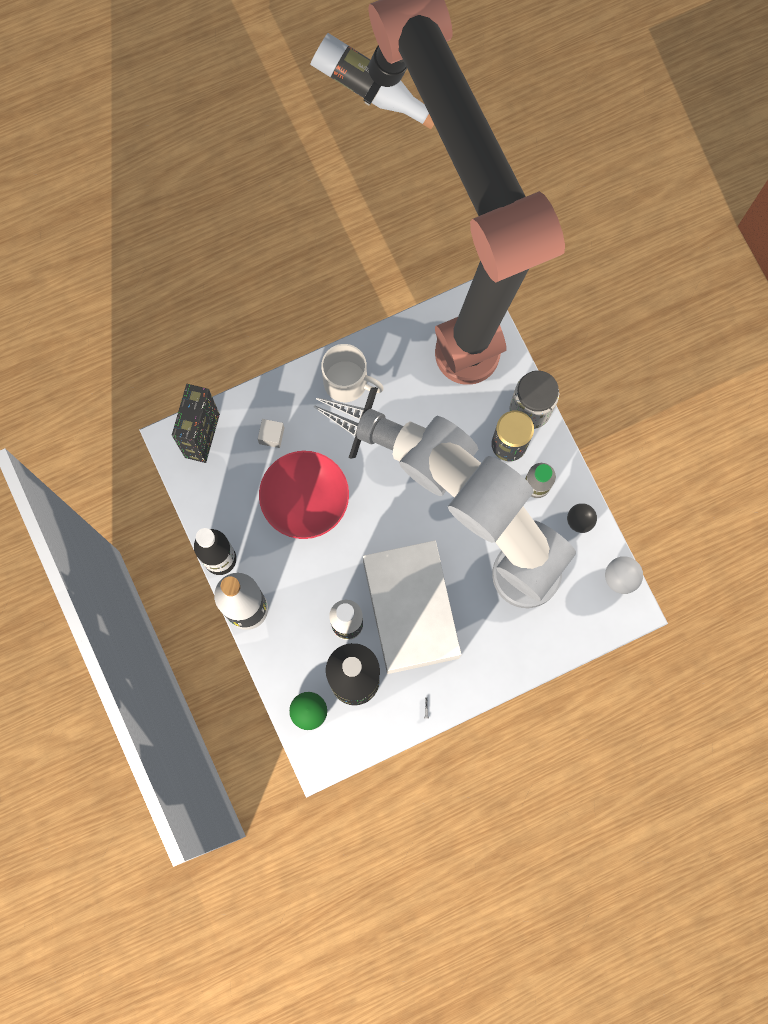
How far away from the viewer does the bowl at pixel 303,494 sit? A rough figure will do.
=> The distance between the lens and the bowl at pixel 303,494 is 259 centimeters.
What's nearer the camera in this picture, the mug at pixel 346,373 or pixel 453,181?
=> In the depth comparison of the mug at pixel 346,373 and pixel 453,181, the closer one is the mug at pixel 346,373.
Ranking the bottle at pixel 346,619 and pixel 440,781 by distance from the camera, which comes out farther?
=> In terms of distance to the camera, between the bottle at pixel 346,619 and pixel 440,781 the larger belongs to pixel 440,781.
How much distance separates the camera from the ball at pixel 308,710? A rough figure will do.
=> The z-distance from the camera to the ball at pixel 308,710 is 245 centimeters.
